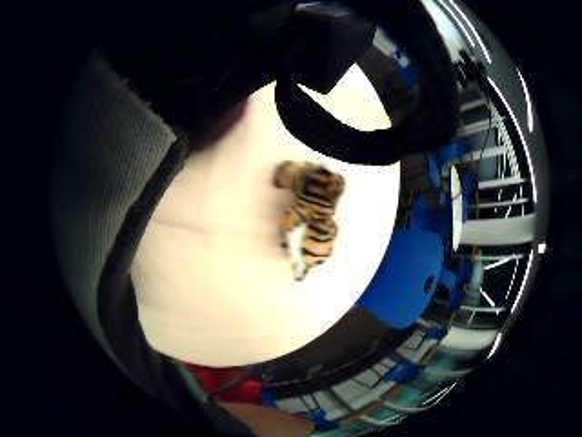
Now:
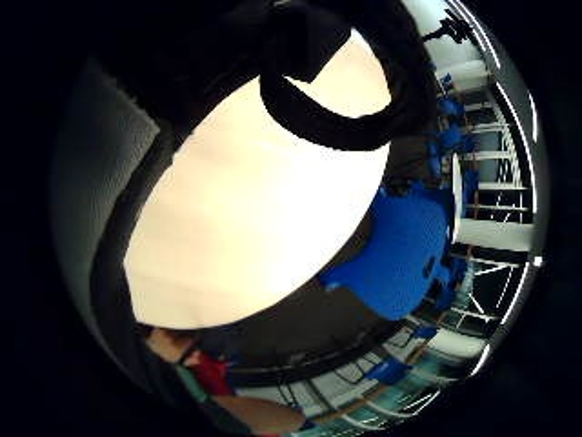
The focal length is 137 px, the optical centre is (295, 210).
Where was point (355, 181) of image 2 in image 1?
[368, 253]
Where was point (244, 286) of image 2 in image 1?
[303, 330]
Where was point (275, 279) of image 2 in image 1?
[321, 322]
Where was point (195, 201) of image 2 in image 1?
[277, 295]
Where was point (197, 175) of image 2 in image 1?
[276, 281]
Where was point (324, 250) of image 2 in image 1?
[349, 300]
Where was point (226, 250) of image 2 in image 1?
[295, 315]
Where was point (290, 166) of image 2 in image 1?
[331, 261]
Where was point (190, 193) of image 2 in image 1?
[273, 292]
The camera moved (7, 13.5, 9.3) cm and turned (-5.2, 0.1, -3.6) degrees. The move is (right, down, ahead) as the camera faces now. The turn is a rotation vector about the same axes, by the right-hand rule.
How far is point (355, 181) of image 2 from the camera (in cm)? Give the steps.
Match in image 1: (368, 253)
Lens distortion: too large to triangulate
Estimated depth ≈ 21.4 cm
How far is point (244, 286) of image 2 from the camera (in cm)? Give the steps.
Match in image 1: (303, 330)
Lens distortion: too large to triangulate
Estimated depth ≈ 16.4 cm
